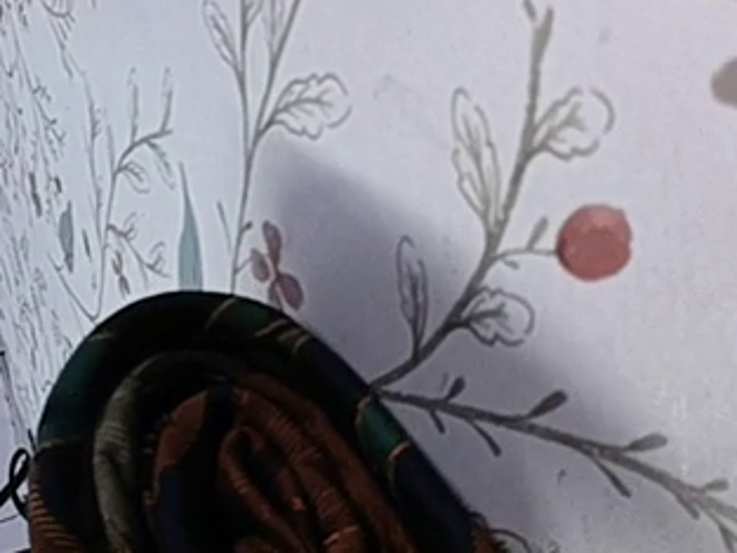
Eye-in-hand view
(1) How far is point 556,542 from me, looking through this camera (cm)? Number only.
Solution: 7.0
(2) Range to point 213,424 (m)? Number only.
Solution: 0.089
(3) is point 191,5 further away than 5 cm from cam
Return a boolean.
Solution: true
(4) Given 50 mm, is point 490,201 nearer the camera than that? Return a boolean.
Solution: false
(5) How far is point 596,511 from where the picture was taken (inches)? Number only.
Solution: 2.5
